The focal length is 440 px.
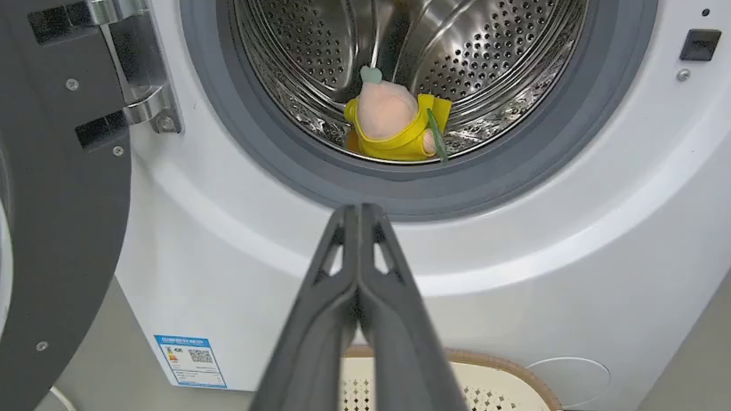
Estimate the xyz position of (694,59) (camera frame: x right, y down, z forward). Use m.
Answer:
(0.236, -0.105, 0.300)

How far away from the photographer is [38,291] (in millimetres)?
302

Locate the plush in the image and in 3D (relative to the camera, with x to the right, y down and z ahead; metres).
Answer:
[392,119], at (0.028, -0.092, 0.462)

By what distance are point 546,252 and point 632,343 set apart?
162 millimetres

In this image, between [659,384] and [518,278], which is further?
[659,384]

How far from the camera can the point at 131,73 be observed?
0.341 m

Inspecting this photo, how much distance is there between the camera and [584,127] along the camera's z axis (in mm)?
339

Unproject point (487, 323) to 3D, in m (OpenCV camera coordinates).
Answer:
(0.128, 0.125, 0.458)

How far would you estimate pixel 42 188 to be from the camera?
0.927 ft

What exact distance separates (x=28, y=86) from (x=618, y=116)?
1.356 ft

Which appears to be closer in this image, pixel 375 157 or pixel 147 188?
pixel 147 188

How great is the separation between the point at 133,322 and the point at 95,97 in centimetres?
53.3

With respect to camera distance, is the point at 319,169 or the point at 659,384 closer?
the point at 319,169

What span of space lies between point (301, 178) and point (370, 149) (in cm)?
11.8

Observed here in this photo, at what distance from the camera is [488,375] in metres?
0.480

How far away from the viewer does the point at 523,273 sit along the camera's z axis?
41.7 centimetres

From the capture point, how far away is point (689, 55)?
299 millimetres

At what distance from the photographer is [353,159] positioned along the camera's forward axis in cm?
46.8
